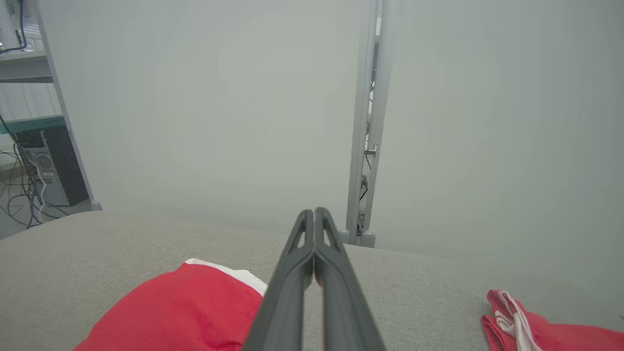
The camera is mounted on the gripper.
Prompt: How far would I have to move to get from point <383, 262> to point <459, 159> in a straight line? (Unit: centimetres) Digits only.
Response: 37.5

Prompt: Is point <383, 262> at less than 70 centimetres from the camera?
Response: yes

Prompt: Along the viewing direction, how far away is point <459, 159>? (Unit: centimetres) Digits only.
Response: 58.5

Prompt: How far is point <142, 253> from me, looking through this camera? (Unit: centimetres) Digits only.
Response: 40.5

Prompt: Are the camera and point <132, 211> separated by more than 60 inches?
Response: no

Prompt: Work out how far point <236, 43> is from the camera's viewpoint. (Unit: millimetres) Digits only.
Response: 619

